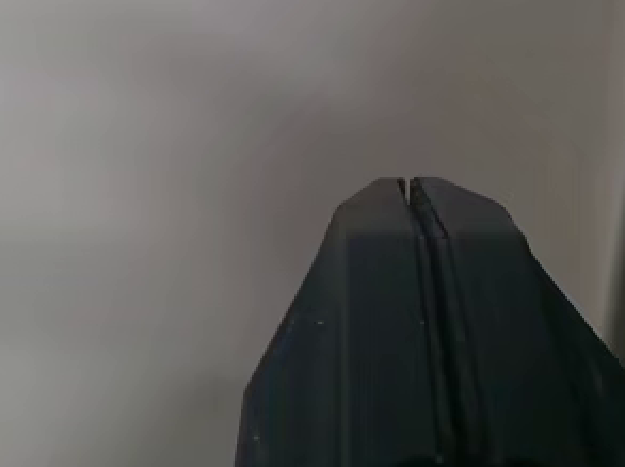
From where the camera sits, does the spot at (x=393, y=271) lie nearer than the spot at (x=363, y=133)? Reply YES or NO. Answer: YES
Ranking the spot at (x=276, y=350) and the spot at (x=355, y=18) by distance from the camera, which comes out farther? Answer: spot at (x=355, y=18)
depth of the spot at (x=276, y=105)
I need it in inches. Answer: 6.0
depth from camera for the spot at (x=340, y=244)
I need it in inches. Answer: 3.0
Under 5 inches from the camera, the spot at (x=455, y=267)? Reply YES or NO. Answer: YES
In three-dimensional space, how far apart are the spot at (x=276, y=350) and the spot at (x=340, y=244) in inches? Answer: 0.4
